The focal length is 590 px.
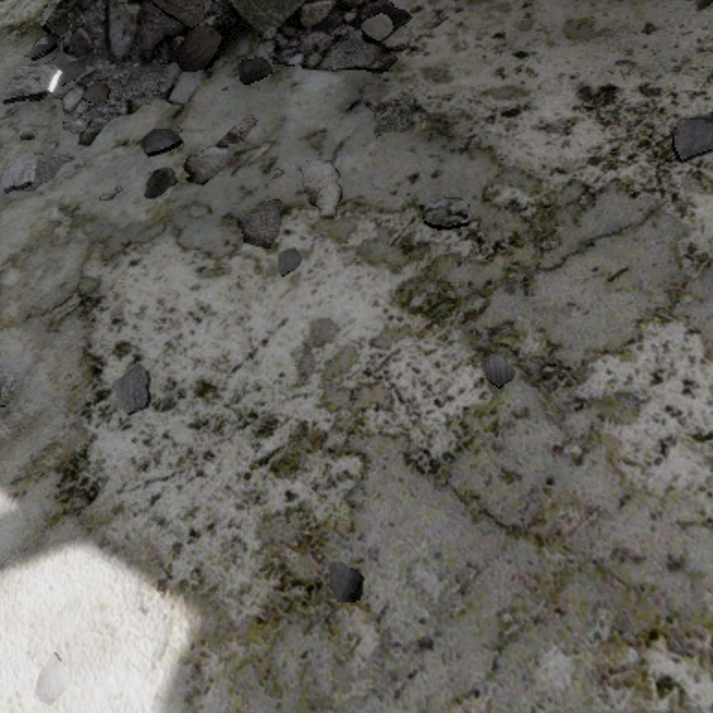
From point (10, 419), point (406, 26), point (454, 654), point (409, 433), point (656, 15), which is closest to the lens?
point (454, 654)

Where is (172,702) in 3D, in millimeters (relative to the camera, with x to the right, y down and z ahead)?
(-485, 907, 1581)

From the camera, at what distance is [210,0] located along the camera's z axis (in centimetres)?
269

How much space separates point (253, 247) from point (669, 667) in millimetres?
1758

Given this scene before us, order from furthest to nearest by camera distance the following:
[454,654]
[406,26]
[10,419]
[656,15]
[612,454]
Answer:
1. [406,26]
2. [656,15]
3. [10,419]
4. [612,454]
5. [454,654]

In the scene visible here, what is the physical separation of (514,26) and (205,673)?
8.40ft

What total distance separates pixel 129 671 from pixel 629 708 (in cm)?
126

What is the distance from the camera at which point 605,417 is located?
1.65m

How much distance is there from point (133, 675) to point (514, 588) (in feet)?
3.45

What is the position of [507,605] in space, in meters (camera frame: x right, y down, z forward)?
(0.38, 0.62, 1.51)

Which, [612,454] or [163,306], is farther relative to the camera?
[163,306]

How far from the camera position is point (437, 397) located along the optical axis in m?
1.78

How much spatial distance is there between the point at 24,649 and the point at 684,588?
5.87ft

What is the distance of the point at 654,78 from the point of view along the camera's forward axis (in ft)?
6.92

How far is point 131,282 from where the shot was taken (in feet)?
7.36

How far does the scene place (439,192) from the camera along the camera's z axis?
210 centimetres

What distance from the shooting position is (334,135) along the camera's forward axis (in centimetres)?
234

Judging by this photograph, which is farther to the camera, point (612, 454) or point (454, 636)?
point (612, 454)

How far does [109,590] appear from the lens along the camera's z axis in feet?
5.73

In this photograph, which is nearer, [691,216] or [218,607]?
[218,607]

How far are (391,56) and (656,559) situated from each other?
6.93 ft

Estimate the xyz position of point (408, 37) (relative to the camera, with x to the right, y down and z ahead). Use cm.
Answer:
(22, -138, 249)

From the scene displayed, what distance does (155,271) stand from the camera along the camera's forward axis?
2241 millimetres
